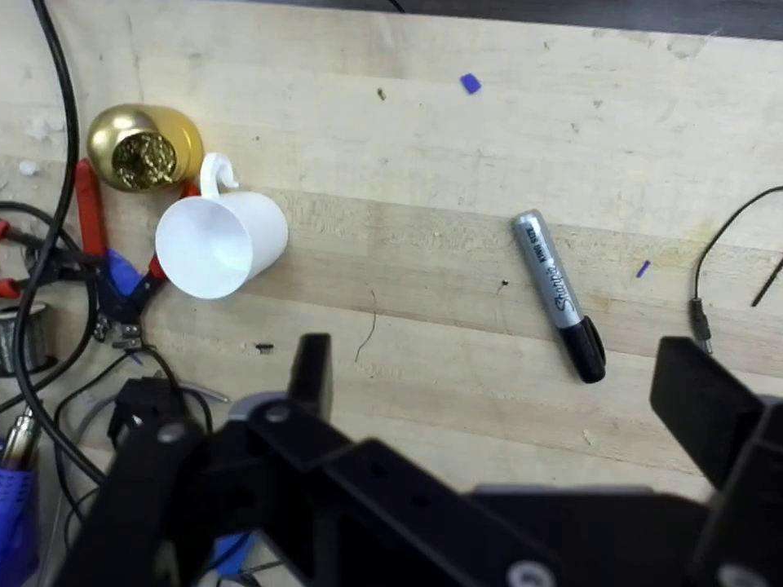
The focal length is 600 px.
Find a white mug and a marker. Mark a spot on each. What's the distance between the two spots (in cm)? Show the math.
White mug: at (222, 244), depth ~ 42.4 cm
Marker: at (556, 294), depth ~ 43.6 cm
Offset across the image ~ 24.3 cm
Depth offset = 43.6 - 42.4 = 1.2 cm
Straight-line distance = sqrt(offset across the image**2 + depth offset**2) = sqrt(24.3**2 + 1.2**2) = 24.3 cm
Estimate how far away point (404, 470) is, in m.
0.092
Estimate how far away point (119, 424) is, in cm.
55.7
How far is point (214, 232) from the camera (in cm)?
42.3
